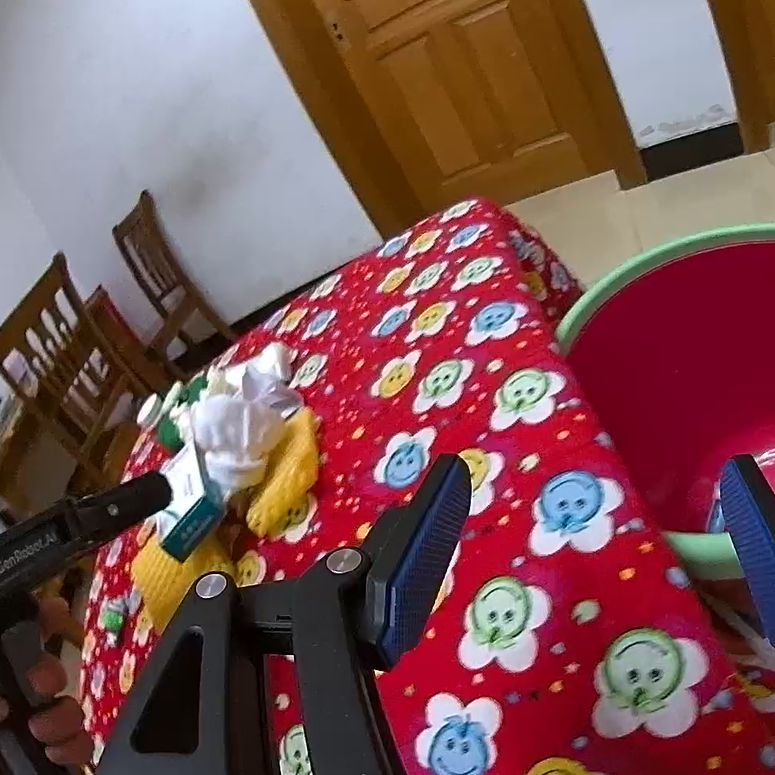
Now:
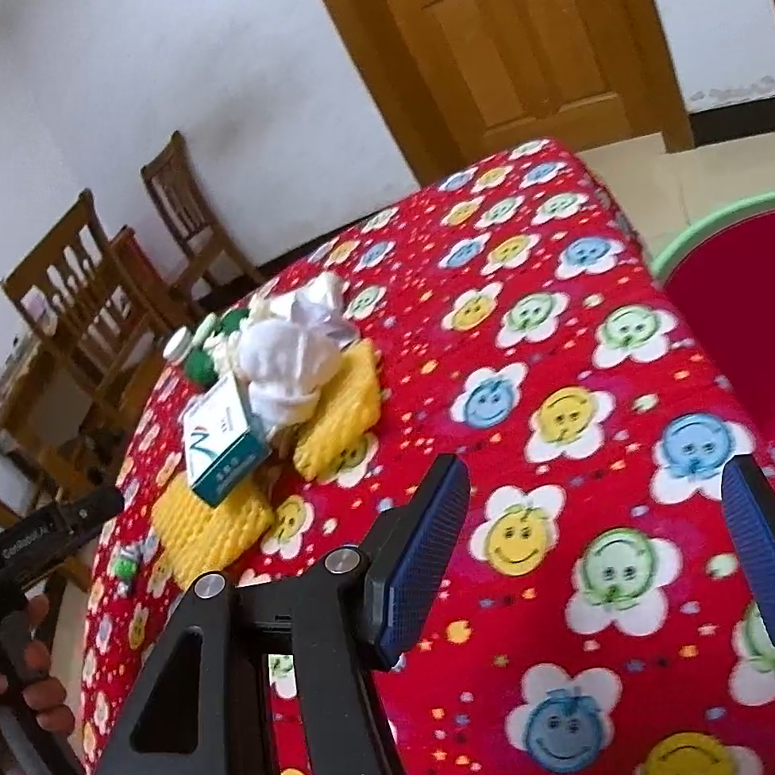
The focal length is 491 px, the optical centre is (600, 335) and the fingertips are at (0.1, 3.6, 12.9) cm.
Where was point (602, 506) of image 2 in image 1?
[489, 557]
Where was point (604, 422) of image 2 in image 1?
[495, 481]
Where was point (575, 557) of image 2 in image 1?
[466, 602]
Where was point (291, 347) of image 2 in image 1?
[238, 420]
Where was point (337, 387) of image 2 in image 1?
[282, 453]
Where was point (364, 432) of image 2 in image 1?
[305, 494]
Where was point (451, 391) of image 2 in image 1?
[375, 454]
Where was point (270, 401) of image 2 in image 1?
[223, 468]
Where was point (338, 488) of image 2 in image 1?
[285, 544]
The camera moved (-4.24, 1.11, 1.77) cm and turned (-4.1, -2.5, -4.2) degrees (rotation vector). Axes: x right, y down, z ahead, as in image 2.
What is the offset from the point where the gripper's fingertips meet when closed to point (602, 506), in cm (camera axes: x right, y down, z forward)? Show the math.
Match in image 1: (489, 557)
Lens distortion: too large to triangulate
Depth ≈ 16.5 cm
Right of the camera ≈ 0.1 cm
Down from the camera ≈ 6.0 cm
Offset = (right, down, depth) - fingertips = (0.1, 6.0, 16.5) - (0.1, 3.6, 12.9) = (0.0, 2.4, 3.6) cm
Would the fingertips close on that exact spot? no
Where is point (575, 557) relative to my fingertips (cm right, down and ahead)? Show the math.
Match in image 1: (466, 602)
Lens distortion: too large to triangulate
Depth ≈ 15.5 cm
Right of the camera ≈ -0.8 cm
Down from the camera ≈ 7.6 cm
Offset = (right, down, depth) - fingertips = (-0.8, 7.6, 15.5) - (0.1, 3.6, 12.9) = (-0.9, 4.0, 2.6) cm
Would the fingertips close on that exact spot? no
